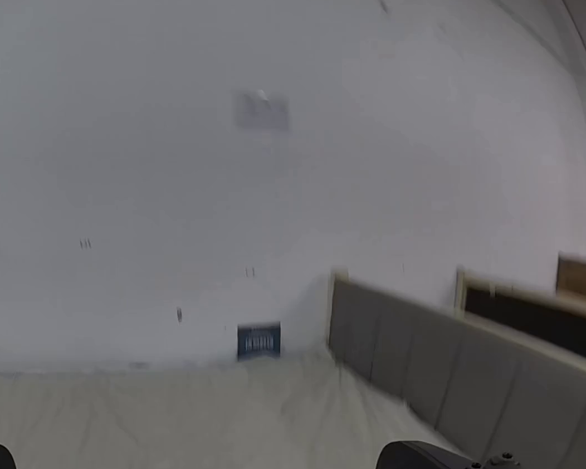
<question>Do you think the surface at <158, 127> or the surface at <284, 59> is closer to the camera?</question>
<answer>the surface at <158, 127></answer>
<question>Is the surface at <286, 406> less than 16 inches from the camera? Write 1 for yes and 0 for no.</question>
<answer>0</answer>
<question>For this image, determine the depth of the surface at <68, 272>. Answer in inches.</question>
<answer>36.2 inches</answer>
